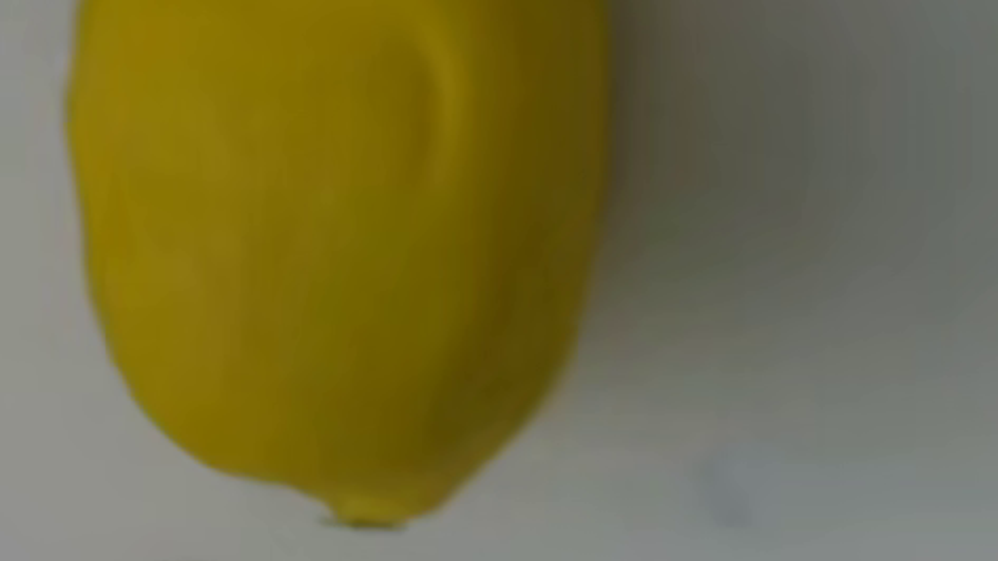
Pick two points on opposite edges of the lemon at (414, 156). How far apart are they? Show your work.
True size ≈ 6.3 cm
Edge pixels: (70, 156), (608, 156)
Size in the image = 608 - 70 = 538 px
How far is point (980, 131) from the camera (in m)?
0.194
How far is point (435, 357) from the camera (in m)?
0.139
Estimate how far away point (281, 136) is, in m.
0.130
